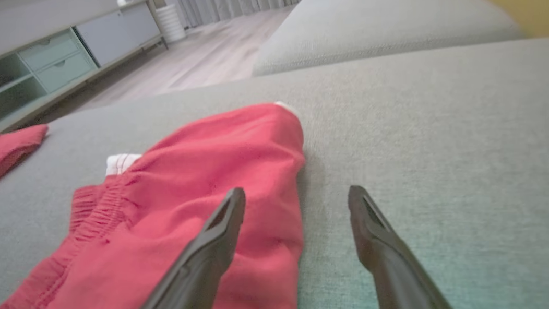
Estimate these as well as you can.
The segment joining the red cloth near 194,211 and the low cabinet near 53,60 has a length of 236.0 centimetres.
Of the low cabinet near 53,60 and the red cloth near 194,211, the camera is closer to the red cloth.
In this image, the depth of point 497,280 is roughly 10.0 centimetres.
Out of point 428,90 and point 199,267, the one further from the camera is point 428,90.
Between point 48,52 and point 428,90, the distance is 238.3 centimetres.
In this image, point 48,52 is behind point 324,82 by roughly 153.0 centimetres.
